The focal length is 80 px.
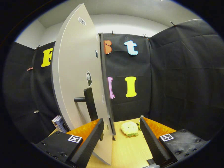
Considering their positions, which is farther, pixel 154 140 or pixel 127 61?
pixel 127 61

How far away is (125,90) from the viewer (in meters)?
1.12

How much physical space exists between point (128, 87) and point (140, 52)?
649 mm

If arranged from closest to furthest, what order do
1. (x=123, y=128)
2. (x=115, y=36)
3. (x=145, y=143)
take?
(x=145, y=143)
(x=123, y=128)
(x=115, y=36)

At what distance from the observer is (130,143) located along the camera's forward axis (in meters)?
0.45

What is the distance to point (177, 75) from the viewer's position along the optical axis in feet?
2.34

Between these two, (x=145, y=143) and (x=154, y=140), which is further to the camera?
(x=145, y=143)

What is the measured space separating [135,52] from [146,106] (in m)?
1.00

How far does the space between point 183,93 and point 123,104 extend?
0.84 metres

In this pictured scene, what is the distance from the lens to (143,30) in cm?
107.5

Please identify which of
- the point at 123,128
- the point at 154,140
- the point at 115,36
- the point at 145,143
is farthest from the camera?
the point at 115,36

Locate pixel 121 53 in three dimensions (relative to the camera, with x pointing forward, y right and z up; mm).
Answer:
(1076, 126, 507)

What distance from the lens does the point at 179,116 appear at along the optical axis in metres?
0.64

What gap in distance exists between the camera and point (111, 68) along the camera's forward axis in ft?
3.56

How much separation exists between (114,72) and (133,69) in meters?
0.27

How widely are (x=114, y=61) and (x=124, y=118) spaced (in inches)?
39.77

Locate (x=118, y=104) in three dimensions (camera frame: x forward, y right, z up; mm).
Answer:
(1135, 94, -349)

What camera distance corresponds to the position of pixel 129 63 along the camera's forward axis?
3.599 ft

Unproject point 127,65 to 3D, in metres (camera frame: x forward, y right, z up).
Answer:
(1.097, 0.212, 0.309)

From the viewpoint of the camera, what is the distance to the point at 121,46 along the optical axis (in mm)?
1066

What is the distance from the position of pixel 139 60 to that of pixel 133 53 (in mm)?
156

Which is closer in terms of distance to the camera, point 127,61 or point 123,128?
point 123,128

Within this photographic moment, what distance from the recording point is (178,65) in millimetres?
669
